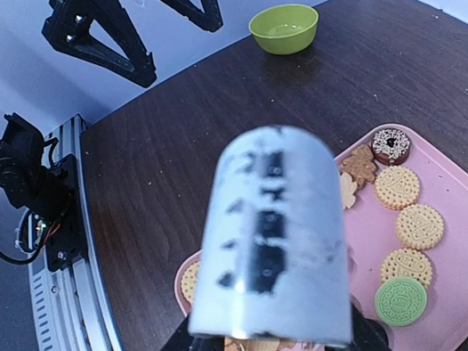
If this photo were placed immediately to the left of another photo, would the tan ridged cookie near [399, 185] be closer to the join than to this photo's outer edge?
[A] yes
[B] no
[A] yes
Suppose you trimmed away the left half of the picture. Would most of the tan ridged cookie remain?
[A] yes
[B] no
[A] yes
